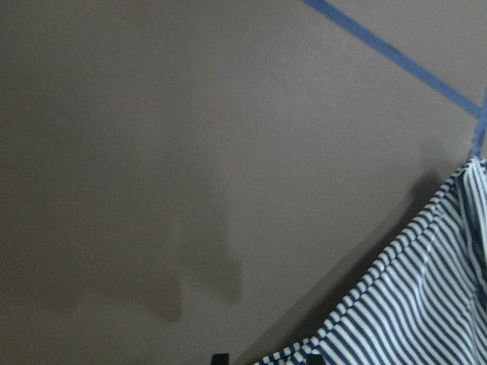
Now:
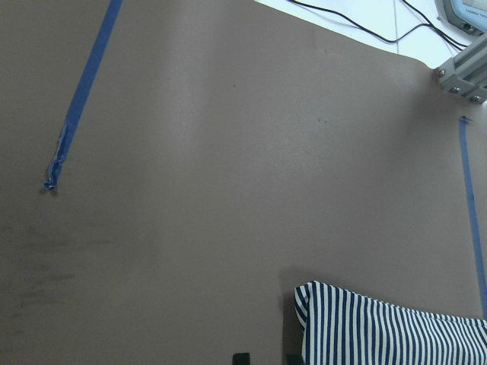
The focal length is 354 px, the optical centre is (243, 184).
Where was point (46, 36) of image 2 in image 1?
out of view
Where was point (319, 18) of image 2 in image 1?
out of view
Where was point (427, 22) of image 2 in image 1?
out of view
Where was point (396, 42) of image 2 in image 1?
out of view
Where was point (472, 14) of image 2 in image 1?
out of view
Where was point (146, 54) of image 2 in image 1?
out of view
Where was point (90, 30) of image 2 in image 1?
out of view
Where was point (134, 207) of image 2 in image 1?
out of view
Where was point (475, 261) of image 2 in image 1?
out of view
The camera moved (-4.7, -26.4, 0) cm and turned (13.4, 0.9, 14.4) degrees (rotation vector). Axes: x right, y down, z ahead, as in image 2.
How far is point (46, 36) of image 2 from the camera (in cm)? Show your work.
Same point in image 1: out of view, so can't triangulate
Estimated depth ≈ 28.9 cm
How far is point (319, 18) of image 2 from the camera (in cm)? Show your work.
Same point in image 1: out of view, so can't triangulate
Estimated depth ≈ 55.8 cm
